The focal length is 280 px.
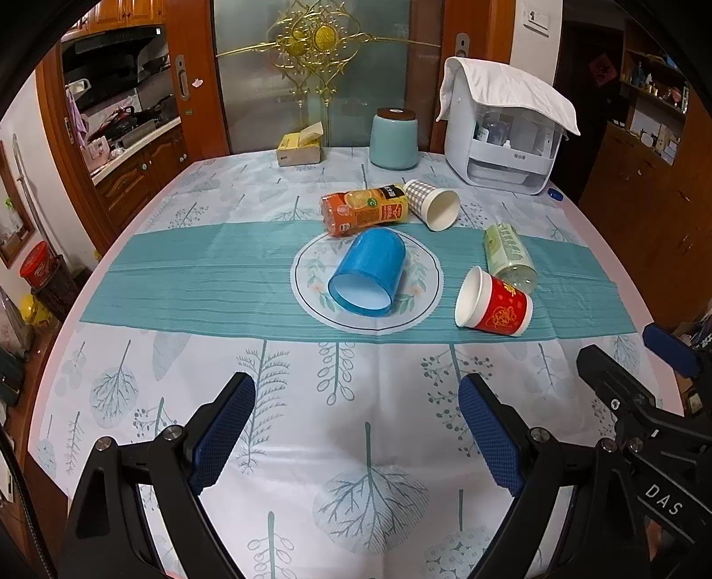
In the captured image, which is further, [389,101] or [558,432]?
[389,101]

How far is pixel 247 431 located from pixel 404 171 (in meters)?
0.585

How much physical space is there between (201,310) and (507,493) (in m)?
0.406

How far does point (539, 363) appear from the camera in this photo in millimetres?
273

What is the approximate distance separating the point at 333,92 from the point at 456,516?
86.8 cm

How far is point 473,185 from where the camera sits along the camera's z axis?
560 millimetres

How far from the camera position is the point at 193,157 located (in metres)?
0.706

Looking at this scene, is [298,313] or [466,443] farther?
[298,313]

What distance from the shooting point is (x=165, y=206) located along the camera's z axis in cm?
50.8

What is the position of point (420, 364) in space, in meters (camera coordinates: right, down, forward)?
(0.068, 0.078, 0.278)

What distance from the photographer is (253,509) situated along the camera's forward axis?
17.2cm

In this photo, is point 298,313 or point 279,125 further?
point 279,125

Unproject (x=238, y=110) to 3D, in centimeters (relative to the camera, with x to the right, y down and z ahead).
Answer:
(-33.4, -51.9, 62.0)

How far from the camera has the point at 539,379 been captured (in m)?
0.260

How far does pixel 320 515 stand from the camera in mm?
174

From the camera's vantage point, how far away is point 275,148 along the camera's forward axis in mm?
727

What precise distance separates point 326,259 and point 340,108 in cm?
53.3

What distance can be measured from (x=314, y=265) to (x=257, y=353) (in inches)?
5.72

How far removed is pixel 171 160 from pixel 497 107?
6.100 feet

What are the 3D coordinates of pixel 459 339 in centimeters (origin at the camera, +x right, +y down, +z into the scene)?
(12.0, 5.6, 29.8)

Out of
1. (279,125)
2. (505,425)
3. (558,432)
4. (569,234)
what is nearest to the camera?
(505,425)

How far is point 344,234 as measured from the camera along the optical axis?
0.418 meters

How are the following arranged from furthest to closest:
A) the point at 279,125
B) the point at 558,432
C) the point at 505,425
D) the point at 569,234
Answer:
the point at 279,125
the point at 569,234
the point at 558,432
the point at 505,425
